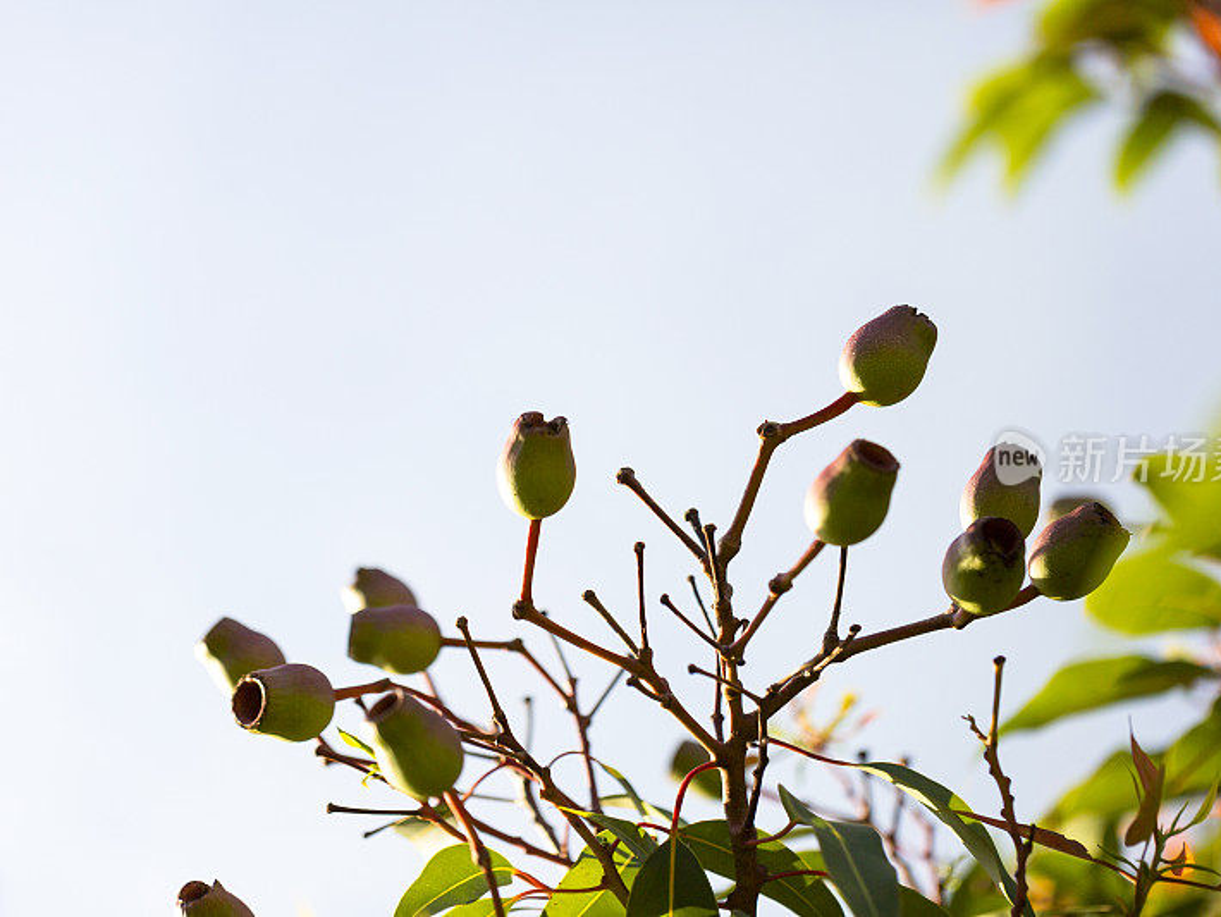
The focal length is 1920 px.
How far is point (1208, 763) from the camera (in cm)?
67.6
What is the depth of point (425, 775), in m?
0.466
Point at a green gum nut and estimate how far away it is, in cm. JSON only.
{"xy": [888, 356], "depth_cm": 52.0}
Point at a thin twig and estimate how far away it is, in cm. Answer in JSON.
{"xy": [762, 465], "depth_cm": 50.1}
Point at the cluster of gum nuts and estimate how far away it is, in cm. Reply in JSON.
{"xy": [549, 486], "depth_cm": 50.9}
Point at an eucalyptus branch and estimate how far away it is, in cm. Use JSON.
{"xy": [1006, 793], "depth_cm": 52.5}
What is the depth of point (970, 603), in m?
0.487
